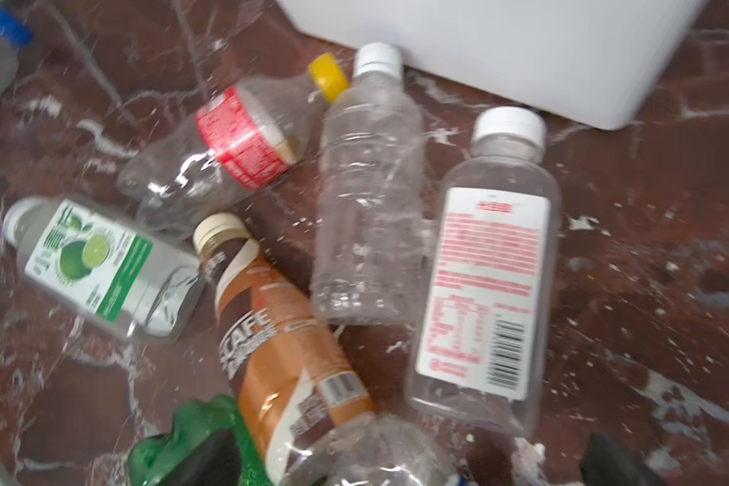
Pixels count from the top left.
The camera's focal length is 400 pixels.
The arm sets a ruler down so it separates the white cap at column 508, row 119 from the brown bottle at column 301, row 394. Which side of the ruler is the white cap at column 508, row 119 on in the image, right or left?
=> right
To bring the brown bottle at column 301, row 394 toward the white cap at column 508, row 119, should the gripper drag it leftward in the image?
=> no
